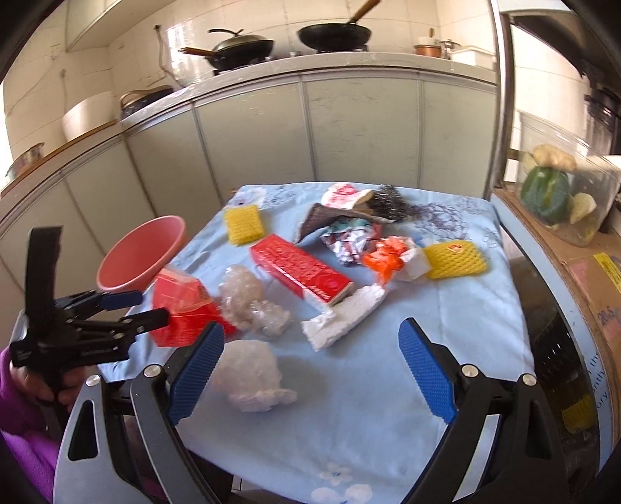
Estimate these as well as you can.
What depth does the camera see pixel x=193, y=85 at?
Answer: ~0.591 m.
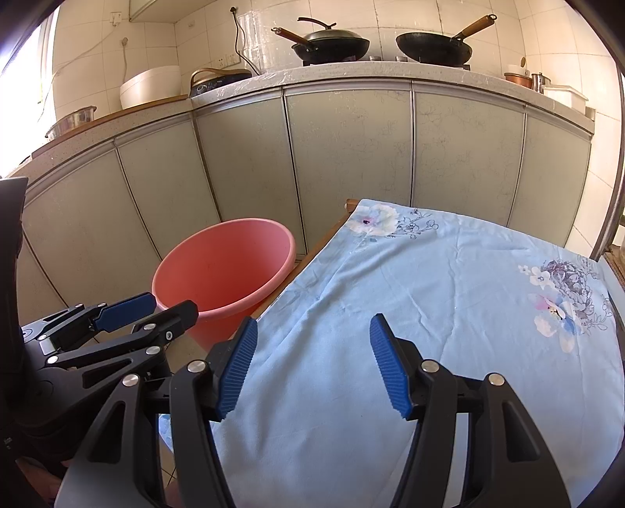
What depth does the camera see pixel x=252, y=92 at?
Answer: ~0.640 m.
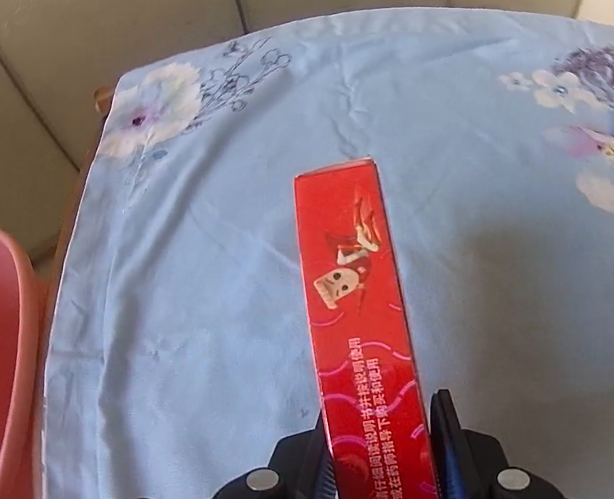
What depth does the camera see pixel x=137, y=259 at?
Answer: ~0.211 m.
